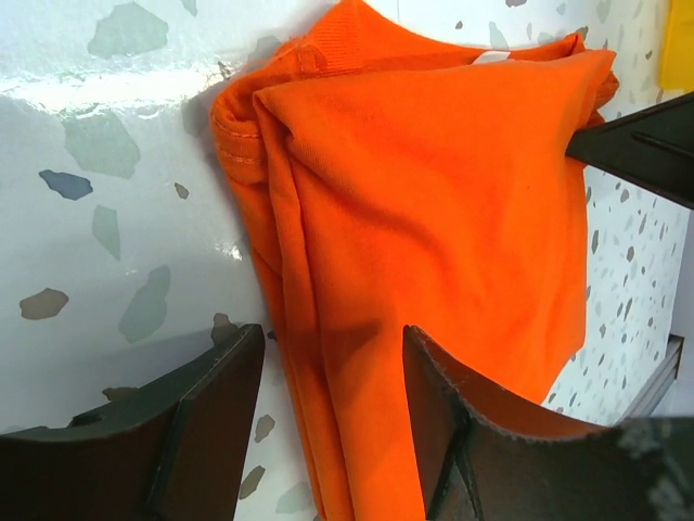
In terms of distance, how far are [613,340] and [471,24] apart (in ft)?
1.211

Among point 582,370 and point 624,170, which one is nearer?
point 624,170

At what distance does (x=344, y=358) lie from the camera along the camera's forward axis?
154mm

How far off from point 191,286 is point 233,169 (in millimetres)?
39

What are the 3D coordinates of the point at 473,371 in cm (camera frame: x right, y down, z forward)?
(2.9, 2.6, 10.1)

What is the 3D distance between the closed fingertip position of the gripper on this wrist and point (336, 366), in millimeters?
14

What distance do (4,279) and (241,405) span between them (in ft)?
0.219

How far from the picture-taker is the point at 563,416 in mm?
75

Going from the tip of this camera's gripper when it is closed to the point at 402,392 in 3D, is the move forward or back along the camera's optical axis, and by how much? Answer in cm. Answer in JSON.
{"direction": "forward", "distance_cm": 2.6}

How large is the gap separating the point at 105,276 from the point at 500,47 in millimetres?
203

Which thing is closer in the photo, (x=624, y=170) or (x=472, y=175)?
(x=472, y=175)

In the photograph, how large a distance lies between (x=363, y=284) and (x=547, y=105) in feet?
0.442

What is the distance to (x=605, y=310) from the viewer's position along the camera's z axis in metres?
0.395

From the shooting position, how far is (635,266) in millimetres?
427

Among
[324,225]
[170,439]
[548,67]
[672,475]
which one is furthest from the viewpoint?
[548,67]

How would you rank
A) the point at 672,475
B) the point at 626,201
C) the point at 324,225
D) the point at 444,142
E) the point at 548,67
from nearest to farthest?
the point at 672,475 < the point at 324,225 < the point at 444,142 < the point at 548,67 < the point at 626,201

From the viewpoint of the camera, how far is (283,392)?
0.545 ft

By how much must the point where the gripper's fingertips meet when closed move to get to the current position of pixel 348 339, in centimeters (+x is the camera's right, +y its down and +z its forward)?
(0.6, 0.3, 0.5)

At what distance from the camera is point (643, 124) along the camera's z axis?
229 mm

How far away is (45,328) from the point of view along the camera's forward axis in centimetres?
11.0

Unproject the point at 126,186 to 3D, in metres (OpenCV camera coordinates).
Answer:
(-0.063, -0.021, 0.115)

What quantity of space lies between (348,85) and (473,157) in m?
0.069

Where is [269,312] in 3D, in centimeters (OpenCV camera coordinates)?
(-3.1, 1.7, 15.4)

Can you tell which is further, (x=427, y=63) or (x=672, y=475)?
(x=427, y=63)

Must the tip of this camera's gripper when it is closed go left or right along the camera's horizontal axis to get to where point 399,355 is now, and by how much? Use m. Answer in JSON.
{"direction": "right", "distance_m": 0.027}

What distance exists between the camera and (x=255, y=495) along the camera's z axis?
168 mm

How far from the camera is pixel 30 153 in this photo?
101 millimetres
